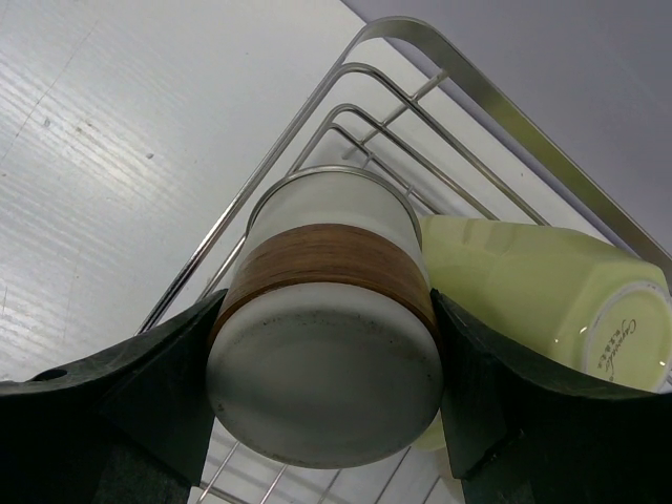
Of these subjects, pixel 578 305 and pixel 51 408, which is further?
pixel 578 305

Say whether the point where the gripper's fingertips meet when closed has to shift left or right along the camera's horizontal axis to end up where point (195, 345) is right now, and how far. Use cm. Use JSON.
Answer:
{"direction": "left", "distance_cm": 3.5}

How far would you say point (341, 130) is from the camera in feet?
0.79

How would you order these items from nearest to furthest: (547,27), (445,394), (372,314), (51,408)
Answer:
(51,408) < (372,314) < (445,394) < (547,27)

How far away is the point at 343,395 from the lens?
0.10 meters

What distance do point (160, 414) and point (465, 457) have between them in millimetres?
73

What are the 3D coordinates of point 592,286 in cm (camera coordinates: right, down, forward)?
(7.8, 1.1, 12.9)

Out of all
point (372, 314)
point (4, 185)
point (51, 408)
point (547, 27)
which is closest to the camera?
point (51, 408)

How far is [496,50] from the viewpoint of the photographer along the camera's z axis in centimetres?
25.1

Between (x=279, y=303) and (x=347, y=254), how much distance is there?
0.02m

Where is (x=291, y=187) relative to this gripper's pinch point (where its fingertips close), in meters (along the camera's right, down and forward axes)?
(-0.014, -0.041, 0.003)

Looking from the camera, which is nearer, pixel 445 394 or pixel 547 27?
pixel 445 394

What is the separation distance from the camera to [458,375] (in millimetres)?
108

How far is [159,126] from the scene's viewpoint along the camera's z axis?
8.52 inches

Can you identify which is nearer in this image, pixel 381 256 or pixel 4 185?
pixel 381 256

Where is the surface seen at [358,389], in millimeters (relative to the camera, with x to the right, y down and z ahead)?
(3, 35, 102)

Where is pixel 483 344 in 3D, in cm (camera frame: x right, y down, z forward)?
(3.2, 2.2, 9.4)

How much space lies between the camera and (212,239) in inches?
8.84

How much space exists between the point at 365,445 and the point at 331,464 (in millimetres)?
13

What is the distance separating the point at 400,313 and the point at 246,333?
36 millimetres

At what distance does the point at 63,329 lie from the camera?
210 millimetres

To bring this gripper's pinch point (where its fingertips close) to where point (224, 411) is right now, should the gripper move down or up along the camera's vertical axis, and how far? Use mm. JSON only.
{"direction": "down", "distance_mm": 24}

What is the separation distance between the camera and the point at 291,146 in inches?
9.33

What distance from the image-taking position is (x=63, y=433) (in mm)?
61

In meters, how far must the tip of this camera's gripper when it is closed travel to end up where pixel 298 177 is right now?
0.05

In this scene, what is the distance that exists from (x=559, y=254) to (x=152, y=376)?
121 mm

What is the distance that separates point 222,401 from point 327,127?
173mm
